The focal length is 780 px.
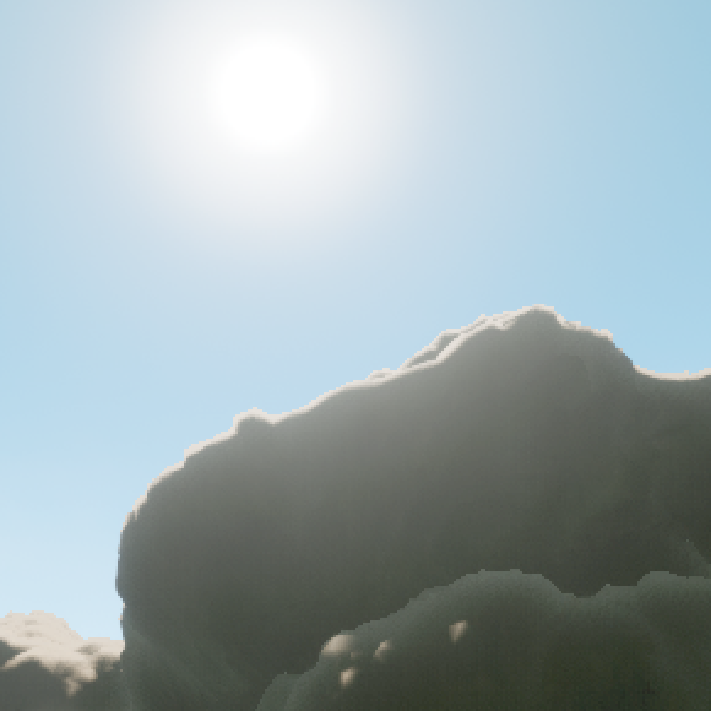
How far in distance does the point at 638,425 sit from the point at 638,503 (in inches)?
224

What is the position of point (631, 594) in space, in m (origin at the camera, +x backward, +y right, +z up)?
(-29.81, 10.65, -9.44)

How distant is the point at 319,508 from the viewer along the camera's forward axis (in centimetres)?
4924

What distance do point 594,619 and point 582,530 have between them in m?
21.7

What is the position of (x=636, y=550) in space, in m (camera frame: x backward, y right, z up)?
(-46.66, 16.80, -12.03)

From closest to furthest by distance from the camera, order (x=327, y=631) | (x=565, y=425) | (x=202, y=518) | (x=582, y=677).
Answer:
(x=582, y=677)
(x=327, y=631)
(x=565, y=425)
(x=202, y=518)

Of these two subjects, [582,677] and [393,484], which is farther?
[393,484]

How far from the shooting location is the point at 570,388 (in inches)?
1970

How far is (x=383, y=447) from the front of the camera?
155 ft

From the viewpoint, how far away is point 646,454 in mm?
52819

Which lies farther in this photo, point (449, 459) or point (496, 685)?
point (449, 459)

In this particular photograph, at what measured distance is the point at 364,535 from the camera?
4642 centimetres

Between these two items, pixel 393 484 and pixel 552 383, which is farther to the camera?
pixel 552 383

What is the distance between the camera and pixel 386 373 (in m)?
53.4

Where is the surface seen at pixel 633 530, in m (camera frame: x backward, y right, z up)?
(-49.05, 17.44, -11.38)

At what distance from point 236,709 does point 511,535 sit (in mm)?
20028

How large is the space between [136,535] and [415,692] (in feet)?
109

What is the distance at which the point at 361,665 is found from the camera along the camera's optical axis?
2621cm

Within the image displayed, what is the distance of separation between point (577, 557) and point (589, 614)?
1976 cm

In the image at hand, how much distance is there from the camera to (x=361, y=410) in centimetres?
4915

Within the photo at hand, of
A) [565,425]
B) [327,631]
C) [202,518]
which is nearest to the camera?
[327,631]

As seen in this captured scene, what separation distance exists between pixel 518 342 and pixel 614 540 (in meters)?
14.0

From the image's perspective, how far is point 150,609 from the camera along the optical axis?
172 feet
